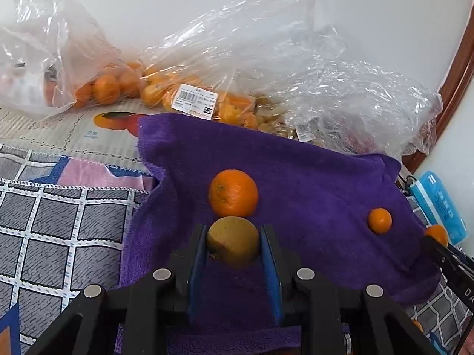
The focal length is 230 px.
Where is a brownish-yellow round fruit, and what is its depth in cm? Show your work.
Location: (233, 239)
Opposite edges: (233, 216), (233, 266)
Span in the image = 266 - 216 = 50 px
True span ≈ 2.5 cm
Depth = focal length * true span / span in the image = 230 * 2.5 / 50 = 11.5 cm
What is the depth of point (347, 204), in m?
0.264
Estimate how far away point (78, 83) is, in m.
0.176
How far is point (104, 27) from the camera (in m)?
0.271
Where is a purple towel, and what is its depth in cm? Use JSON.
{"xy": [312, 181], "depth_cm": 27.5}
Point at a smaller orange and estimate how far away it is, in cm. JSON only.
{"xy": [380, 221], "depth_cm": 23.4}
